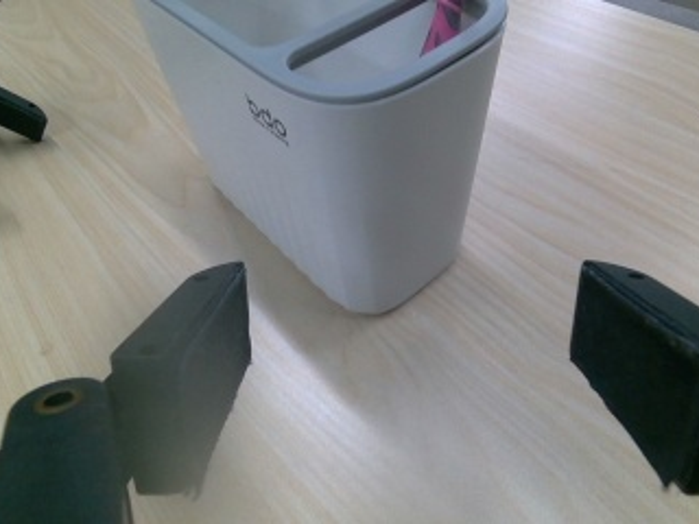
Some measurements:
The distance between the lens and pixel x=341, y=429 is 18.0 centimetres.
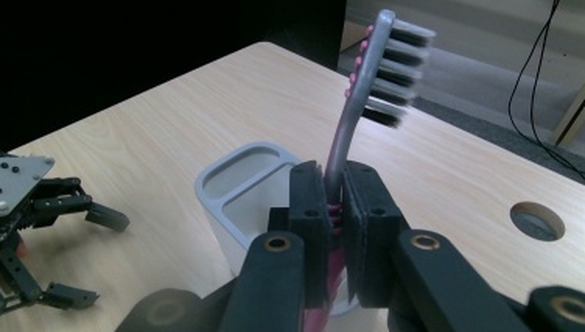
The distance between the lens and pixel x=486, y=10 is 127.8 centimetres.
